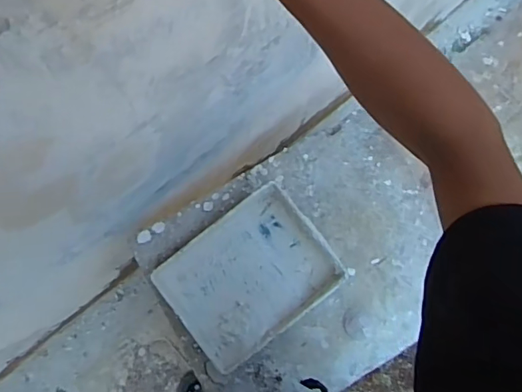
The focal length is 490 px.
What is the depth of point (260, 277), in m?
1.090
